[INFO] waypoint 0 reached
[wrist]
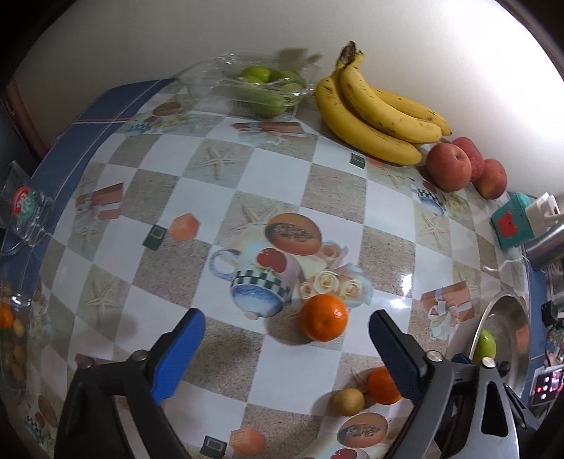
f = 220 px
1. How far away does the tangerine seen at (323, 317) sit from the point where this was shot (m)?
Somewhere near 0.148 metres.
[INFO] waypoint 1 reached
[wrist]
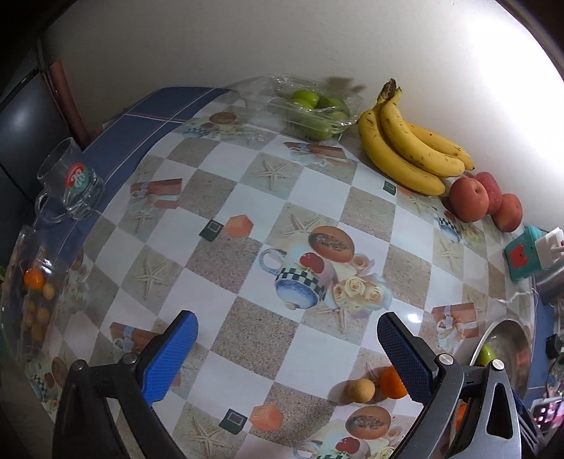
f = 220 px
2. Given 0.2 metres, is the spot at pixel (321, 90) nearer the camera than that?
no
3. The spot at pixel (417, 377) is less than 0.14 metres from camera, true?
yes
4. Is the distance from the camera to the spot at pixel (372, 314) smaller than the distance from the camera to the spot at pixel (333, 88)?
yes
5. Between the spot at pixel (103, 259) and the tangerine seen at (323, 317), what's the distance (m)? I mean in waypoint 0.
0.224 metres
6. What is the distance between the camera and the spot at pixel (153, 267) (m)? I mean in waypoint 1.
The depth is 0.214 metres.
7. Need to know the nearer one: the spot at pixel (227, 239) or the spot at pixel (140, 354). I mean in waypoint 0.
That would be the spot at pixel (140, 354).
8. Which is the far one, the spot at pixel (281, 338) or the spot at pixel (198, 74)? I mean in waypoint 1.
It would be the spot at pixel (198, 74).
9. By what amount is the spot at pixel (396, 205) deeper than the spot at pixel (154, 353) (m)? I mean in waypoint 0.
0.164 metres behind.
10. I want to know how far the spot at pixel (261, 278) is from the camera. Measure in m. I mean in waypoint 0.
Approximately 0.184 metres.
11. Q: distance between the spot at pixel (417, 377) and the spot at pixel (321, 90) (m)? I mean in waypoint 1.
It comes to 0.436 metres.
